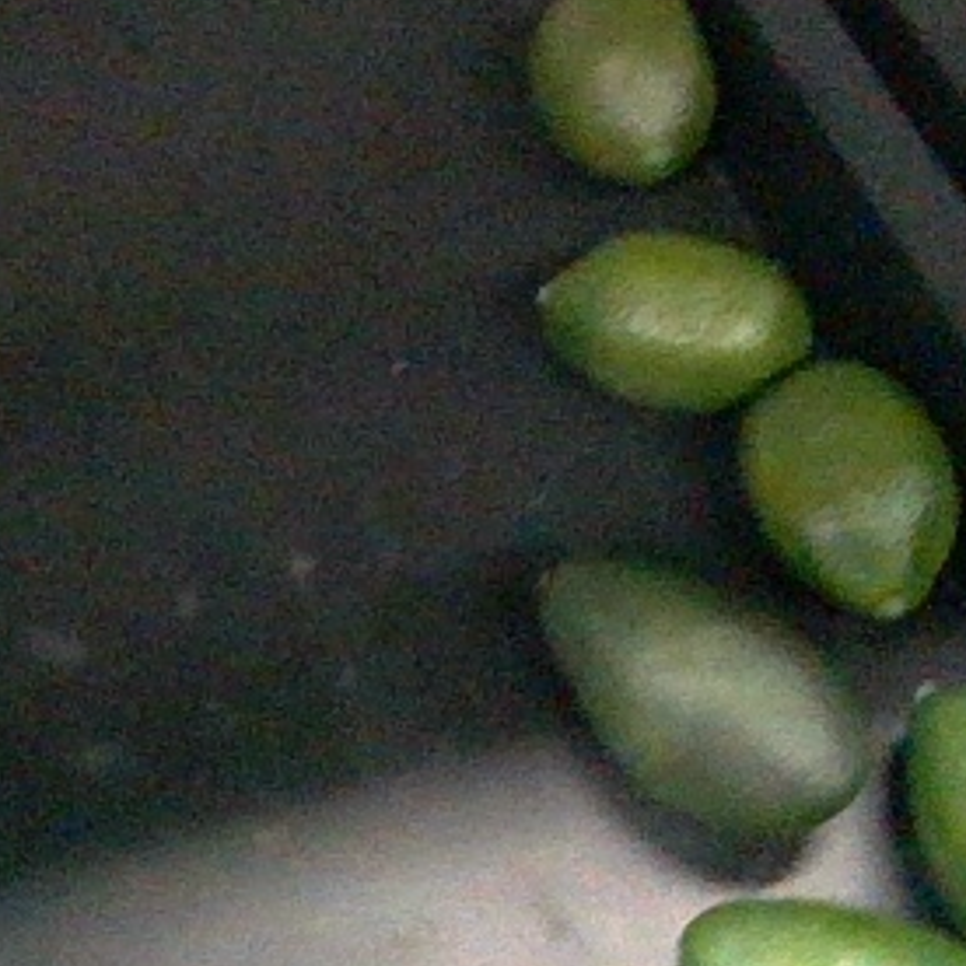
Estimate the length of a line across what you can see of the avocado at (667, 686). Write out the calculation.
Physical span ≈ 9.4 cm
Edges: (541, 624), (864, 785)
Span in the image = sqrt((864 - 541)^2 + (785 - 624)^2) = 361 px
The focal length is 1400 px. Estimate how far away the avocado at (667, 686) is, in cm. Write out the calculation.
Distance = focal length * physical span / span in the image = 1400 * 9.4 / 361 = 36.5 cm
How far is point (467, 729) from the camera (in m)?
0.41
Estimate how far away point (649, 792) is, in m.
0.37
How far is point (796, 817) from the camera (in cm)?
34.3
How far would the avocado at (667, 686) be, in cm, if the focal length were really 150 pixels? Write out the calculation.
Distance = focal length * physical span / span in the image = 150 * 9.4 / 361 = 3.9 cm
